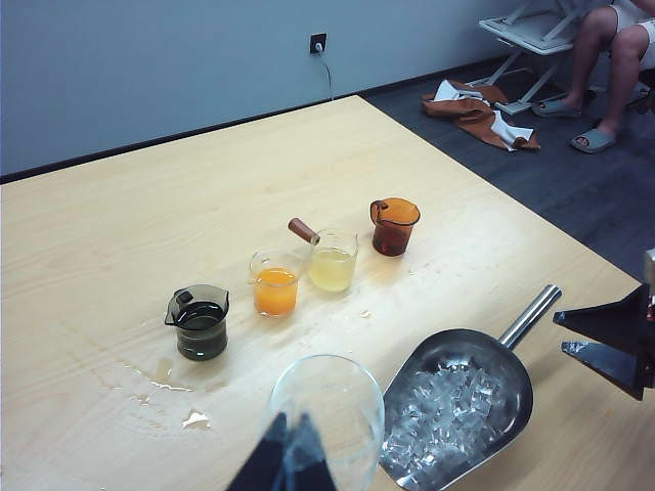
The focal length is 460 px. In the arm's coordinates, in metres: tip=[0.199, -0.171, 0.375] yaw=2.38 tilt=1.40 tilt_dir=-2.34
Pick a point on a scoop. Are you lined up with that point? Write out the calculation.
Scoop: at (463, 348)
Where the gripper would land, going straight down: below the image
Gap right in the image: about 0.156 m
Gap up in the image: about 0.264 m
Image right, in the arm's axes = (cos(yaw), sin(yaw)) = (cos(2.38), sin(2.38)) = (-0.724, 0.690)
Image up, in the arm's axes = (-sin(yaw), cos(yaw)) = (-0.690, -0.724)
Move = gap right * image right + gap up * image up = 0.156 * (-0.724, 0.690) + 0.264 * (-0.690, -0.724) = (-0.295, -0.083) m
Target = tip + move = (0.199, -0.171) + (-0.295, -0.083) = (-0.096, -0.254) m
Distance to move = sqrt((-0.295)^2 + (-0.083)^2) = 0.306 m
Lined up (within 0.02 m)? 0.306 >= 0.02, so no
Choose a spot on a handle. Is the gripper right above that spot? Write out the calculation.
Handle: at (513, 337)
Where the gripper would land, going straight down: below the image
Gap right in the image: about 0.210 m
Gap up in the image: about 0.276 m
Image right, in the arm's axes = (cos(yaw), sin(yaw)) = (cos(2.38), sin(2.38)) = (-0.724, 0.690)
Image up, in the arm's axes = (-sin(yaw), cos(yaw)) = (-0.690, -0.724)
Move = gap right * image right + gap up * image up = 0.210 * (-0.724, 0.690) + 0.276 * (-0.690, -0.724) = (-0.342, -0.055) m
Target = tip + move = (0.199, -0.171) + (-0.342, -0.055) = (-0.143, -0.226) m
Distance to move = sqrt((-0.342)^2 + (-0.055)^2) = 0.346 m
Lined up (within 0.02 m)? 0.346 >= 0.02, so no
